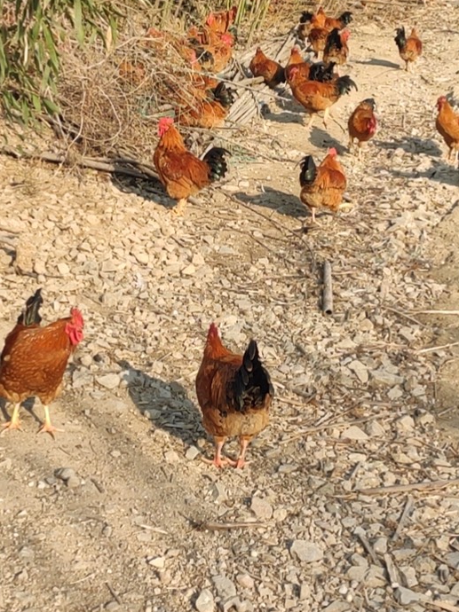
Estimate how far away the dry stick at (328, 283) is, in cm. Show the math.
Opposite edges: (327, 259), (327, 314)
True span ≈ 36.6 cm
Span in the image = 314 - 259 = 55 px
Focal length ≈ 1050 px
Distance from the camera = focal length × true span / span in the image = 1050 × 36.6 / 55 = 698.7 cm
